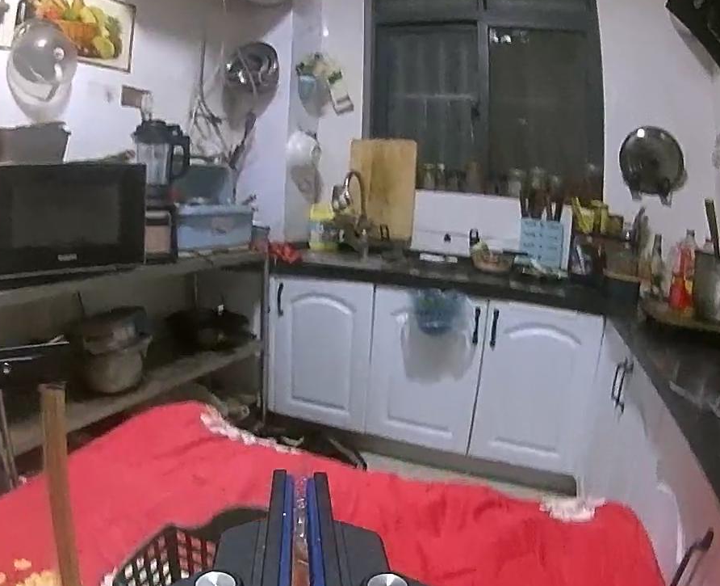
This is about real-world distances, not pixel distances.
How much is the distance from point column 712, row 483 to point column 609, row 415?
87 cm
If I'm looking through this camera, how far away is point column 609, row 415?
124 cm
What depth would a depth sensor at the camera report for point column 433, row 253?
226 cm
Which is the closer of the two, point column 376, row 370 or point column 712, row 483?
point column 712, row 483
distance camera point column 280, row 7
204 cm
